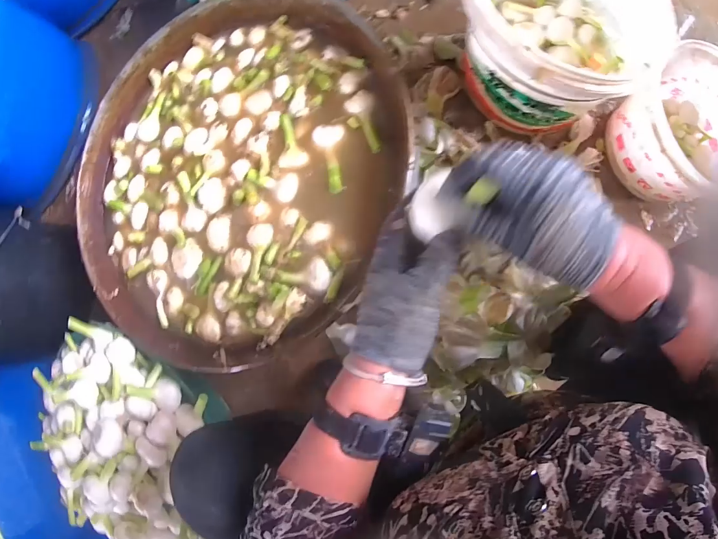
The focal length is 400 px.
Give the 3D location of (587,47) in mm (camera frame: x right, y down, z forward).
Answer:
(366, -381, 512)

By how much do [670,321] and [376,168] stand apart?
1.428ft

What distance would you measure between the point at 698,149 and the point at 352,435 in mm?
757

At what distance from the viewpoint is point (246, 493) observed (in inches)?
12.26

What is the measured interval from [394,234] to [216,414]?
65.8 centimetres

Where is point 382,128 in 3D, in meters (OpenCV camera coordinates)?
(0.030, -0.204, 0.551)

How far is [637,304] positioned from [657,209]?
0.585m

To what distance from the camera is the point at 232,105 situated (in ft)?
2.000

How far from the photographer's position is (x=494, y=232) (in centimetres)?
26.0

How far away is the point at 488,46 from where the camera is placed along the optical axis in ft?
1.418

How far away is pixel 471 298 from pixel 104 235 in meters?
0.677

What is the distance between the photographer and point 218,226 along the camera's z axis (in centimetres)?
60.8

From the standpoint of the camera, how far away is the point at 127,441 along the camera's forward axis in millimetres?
562

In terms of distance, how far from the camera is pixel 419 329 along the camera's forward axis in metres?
0.279

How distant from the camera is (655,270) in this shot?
222 millimetres

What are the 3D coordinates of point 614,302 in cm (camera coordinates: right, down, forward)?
(17.6, 2.3, 23.5)

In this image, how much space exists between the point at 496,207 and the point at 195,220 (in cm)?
51.1

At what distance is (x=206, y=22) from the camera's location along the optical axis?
1.931 ft
